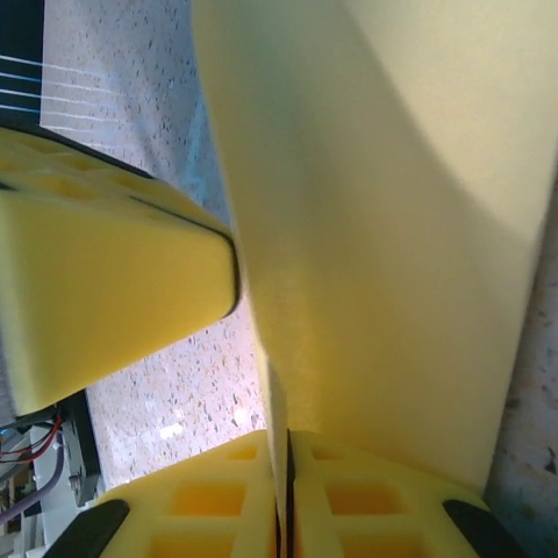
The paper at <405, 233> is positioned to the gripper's right.
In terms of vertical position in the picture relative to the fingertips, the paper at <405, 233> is further up.
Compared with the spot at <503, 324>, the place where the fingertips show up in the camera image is lower.
